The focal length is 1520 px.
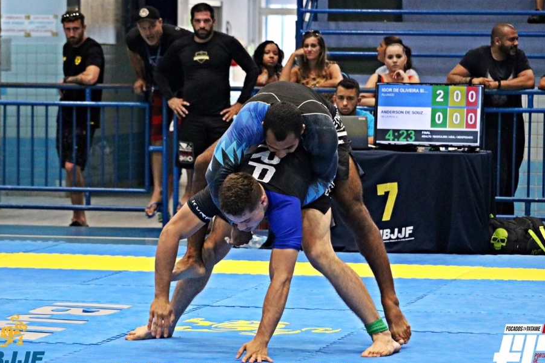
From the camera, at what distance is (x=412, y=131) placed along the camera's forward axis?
13.7 m

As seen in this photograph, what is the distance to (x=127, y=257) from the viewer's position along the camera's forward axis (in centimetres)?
1333

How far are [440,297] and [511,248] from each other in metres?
3.17

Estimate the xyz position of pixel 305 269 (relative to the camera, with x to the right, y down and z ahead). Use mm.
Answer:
(272, 729, 12565)

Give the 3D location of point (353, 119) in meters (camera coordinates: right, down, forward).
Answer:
(0.70, -0.54, 13.21)

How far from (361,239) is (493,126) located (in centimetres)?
666

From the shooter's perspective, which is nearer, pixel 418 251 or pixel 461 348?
pixel 461 348

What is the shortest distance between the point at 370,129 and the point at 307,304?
422cm

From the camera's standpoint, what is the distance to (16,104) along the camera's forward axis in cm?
1555

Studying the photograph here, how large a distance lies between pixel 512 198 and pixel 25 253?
471cm

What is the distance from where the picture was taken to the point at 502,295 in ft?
35.3

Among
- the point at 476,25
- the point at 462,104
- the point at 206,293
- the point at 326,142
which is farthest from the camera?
the point at 476,25

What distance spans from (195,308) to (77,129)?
6.10 metres

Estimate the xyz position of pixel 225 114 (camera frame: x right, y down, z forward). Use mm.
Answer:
(-432, -614, 14028)

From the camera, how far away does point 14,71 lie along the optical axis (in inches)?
822

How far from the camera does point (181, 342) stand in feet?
27.2

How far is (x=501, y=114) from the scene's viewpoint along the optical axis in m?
14.8

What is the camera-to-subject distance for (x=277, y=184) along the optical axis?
24.2ft

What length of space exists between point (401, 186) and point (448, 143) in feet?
1.96

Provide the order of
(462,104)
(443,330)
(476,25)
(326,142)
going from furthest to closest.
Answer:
(476,25) > (462,104) > (443,330) > (326,142)

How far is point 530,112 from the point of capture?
1438 centimetres

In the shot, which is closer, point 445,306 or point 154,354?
point 154,354

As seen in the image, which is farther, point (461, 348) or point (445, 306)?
point (445, 306)
